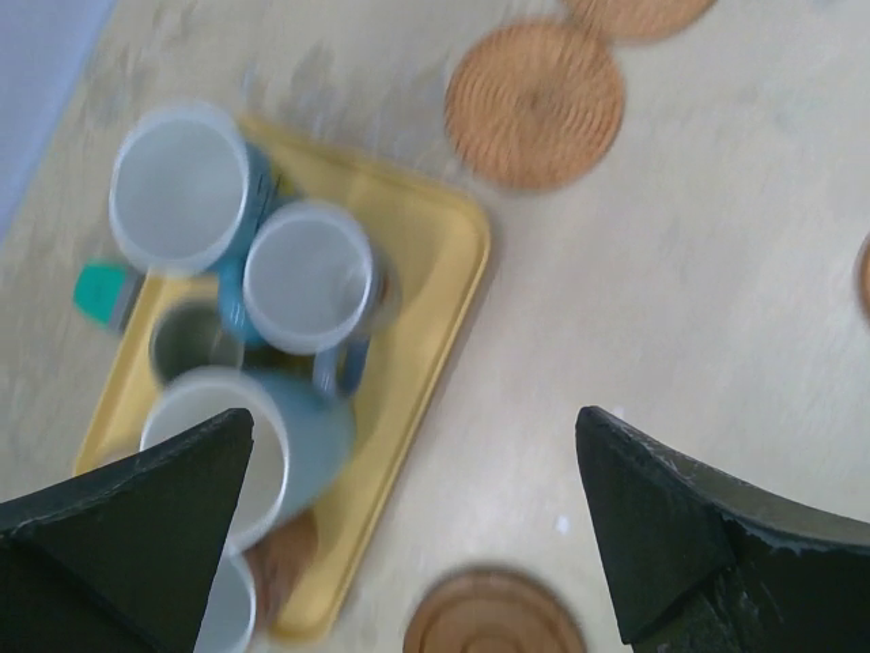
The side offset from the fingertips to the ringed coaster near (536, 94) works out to 2.6 inches right.
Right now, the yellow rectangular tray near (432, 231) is 8.0 inches from the gripper tips.
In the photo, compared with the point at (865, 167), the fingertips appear lower.
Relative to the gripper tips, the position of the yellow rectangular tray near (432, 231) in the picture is higher.
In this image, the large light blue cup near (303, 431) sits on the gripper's left.
